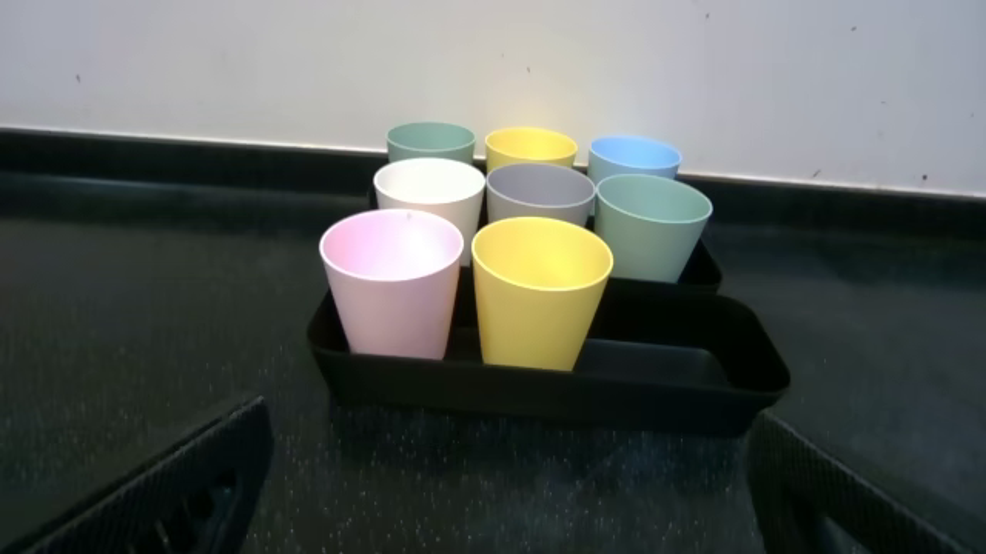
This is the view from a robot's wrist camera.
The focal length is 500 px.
Which is further into the scene, the green cup at 453,137 or the yellow plastic cup at 543,260?
(A) the yellow plastic cup
(B) the green cup
=> B
Who is nearer to the camera, the pink cup at 392,248 or the tray at 683,345?
(A) the pink cup
(B) the tray
=> A
For the yellow plastic cup at 543,260, is its width over 12 cm?
(A) No
(B) Yes
=> A
Between the tray at 683,345 and the pink cup at 392,248, what's the distance?
(A) 20.8 cm
(B) 8.5 cm
(C) 13.3 cm
(D) 5.5 cm
=> A
Estimate the true distance between the green cup at 453,137 and the yellow plastic cup at 543,260.
(A) 20.2 cm
(B) 14.2 cm
=> A
